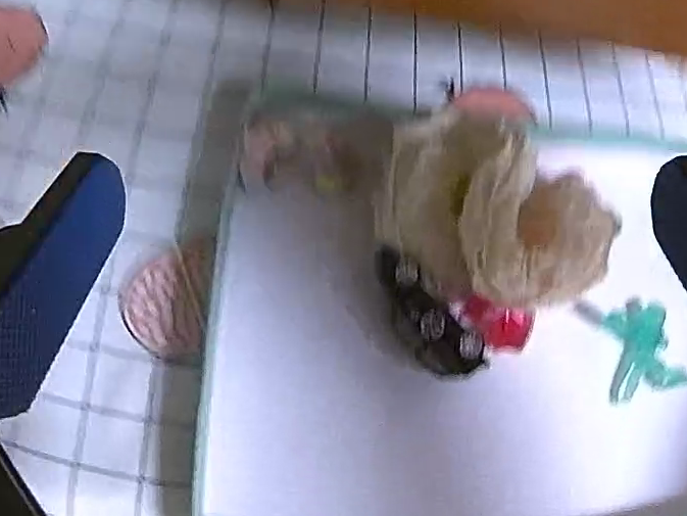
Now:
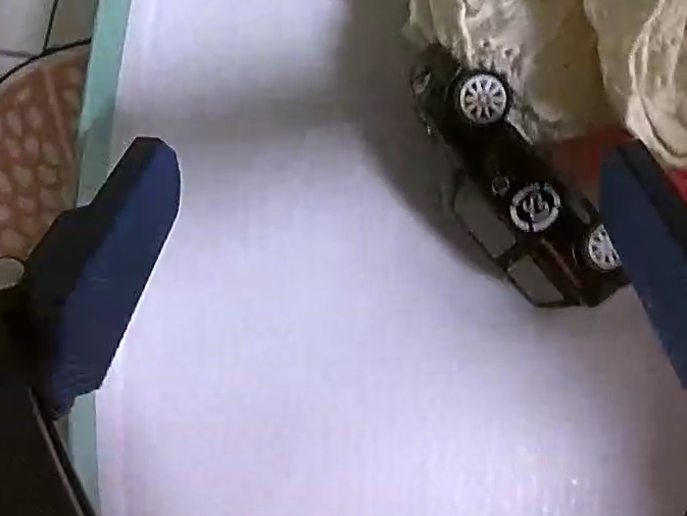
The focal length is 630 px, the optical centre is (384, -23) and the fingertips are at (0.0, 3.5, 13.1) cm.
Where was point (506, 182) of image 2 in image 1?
[417, 314]
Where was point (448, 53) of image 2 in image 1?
[391, 250]
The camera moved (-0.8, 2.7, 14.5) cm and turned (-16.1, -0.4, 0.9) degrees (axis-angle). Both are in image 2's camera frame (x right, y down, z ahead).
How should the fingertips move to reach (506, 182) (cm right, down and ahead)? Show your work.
In image 1: (417, 314)
Lens distortion: large, but it mostly cancels out here
With the camera's turn undone = (417, 314) rotated by (16.1, 0.4, -0.9) degrees = (421, 111)
Shift in x = 421 - 506 = -85 px
Pixels from centre = 421 - 384 = 37 px
Depth = (focal length × move right - pixels from centre × move ahead) / shift = (630 × (-0.8) - 37 × 14.5) / (-85) = (-504 - 536.5) / (-85) = -1040.5 / (-85) = 12.2 cm
Right of the camera ≈ 2.5 cm
Down from the camera ≈ 4.2 cm
Offset = (right, down, depth) - fingertips = (2.5, 4.2, 12.2) - (0.0, 3.5, 13.1) = (2.5, 0.7, -0.9) cm
Would closing now pinch that exact spot? maybe
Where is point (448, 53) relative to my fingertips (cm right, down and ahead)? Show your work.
In image 1: (391, 250)
Lens distortion: large, but it mostly cancels out here
With the camera's turn undone = (391, 250) rotated by (16.1, 0.4, -0.9) degrees = (397, 58)
Shift in x = 397 - 448 = -51 px
Pixels from centre = 397 - 384 = 13 px
Depth = (focal length × move right - pixels from centre × move ahead) / shift = (630 × (-0.8) - 13 × 14.5) / (-51) = (-504 - 188.5) / (-51) = -692.5 / (-51) = 13.6 cm
Right of the camera = (x - centre x) × depth / focal length = (448 - 384) × 13.6 / 630 = 1.4 cm
Down from the camera = (y - centre y) × depth / focal length = (53 - (-23)) × 13.6 / 630 = 1.6 cm
Offset = (right, down, depth) - fingertips = (1.4, 1.6, 13.6) - (0.0, 3.5, 13.1) = (1.4, -1.9, 0.5) cm
Would closing now pinch that exact spot? maybe
